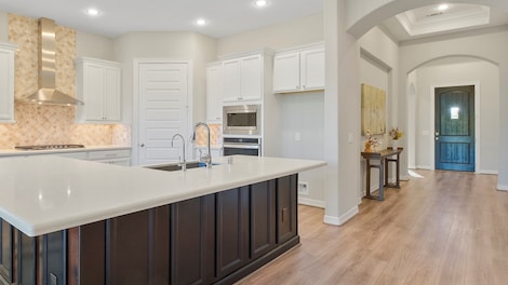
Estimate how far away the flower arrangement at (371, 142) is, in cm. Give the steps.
Endpoints: (368, 130), (368, 152)
True span ≈ 39.5 cm
Span in the image = 152 - 130 = 22 px
Focal length ≈ 320 px
Distance from the camera = focal length · true span / span in the image = 320 · 39.5 / 22 = 574.5 cm
